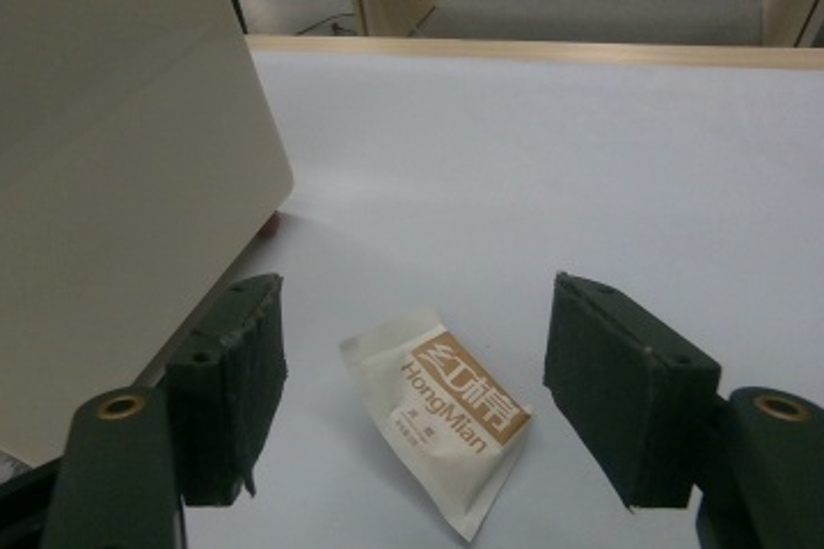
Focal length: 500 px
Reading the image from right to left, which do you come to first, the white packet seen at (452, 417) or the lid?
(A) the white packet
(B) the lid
(A) the white packet
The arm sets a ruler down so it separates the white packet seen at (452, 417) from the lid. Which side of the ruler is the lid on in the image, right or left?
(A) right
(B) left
(B) left
